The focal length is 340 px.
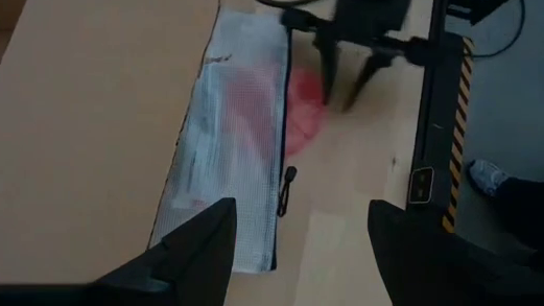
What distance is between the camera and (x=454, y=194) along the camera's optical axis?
1229 millimetres

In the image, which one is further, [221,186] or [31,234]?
[221,186]

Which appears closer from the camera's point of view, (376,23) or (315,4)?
(376,23)

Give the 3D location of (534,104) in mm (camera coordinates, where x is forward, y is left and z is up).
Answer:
(1356, -1064, 195)

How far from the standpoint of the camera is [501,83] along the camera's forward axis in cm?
136.2

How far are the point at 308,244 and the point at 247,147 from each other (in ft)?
0.47

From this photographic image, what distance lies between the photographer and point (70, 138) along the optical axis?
0.785 ft

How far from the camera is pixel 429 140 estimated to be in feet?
1.51

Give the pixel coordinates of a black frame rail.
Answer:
(438, 144)

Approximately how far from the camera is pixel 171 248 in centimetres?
7.1

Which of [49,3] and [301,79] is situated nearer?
[49,3]

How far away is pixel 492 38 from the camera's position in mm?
1399

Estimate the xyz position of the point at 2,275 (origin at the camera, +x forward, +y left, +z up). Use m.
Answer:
(0.217, 0.175, -0.079)

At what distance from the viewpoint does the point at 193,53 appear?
255 millimetres

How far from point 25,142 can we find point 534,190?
1.33m

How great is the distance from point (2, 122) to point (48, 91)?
0.123ft

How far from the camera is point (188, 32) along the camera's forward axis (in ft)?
0.85

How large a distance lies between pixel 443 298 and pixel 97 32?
11.04 inches
